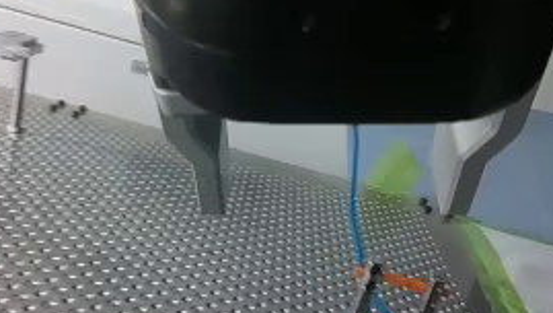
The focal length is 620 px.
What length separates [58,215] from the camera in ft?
1.866

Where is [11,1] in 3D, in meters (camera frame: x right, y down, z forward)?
(-0.547, -0.320, 1.312)

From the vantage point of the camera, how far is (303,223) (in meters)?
0.705

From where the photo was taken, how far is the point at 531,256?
2.680ft

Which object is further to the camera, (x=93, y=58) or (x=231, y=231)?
(x=93, y=58)

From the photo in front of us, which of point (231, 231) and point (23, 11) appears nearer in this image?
point (231, 231)

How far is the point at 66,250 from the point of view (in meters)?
0.516

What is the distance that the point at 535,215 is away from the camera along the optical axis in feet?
3.267

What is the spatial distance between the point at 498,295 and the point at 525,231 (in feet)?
1.087

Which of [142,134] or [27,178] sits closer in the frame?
[27,178]

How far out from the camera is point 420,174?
906 millimetres

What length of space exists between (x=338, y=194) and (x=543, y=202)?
41.2cm

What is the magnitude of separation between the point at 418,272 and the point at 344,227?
10.5cm

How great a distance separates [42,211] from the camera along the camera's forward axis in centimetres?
56.9

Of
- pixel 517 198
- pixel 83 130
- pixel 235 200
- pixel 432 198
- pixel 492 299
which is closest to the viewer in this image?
pixel 492 299

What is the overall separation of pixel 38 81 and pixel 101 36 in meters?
0.167

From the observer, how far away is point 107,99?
1340 millimetres

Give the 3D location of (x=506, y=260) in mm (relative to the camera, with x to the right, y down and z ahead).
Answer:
(285, 129, 769)

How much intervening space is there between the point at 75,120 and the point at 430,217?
0.495 m

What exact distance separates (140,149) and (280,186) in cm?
18.3

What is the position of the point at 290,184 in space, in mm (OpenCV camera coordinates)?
(19, 36, 814)

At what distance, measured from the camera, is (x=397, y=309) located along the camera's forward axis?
571 mm

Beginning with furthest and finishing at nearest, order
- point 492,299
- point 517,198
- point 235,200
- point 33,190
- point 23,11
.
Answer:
point 23,11 > point 517,198 > point 235,200 > point 492,299 > point 33,190
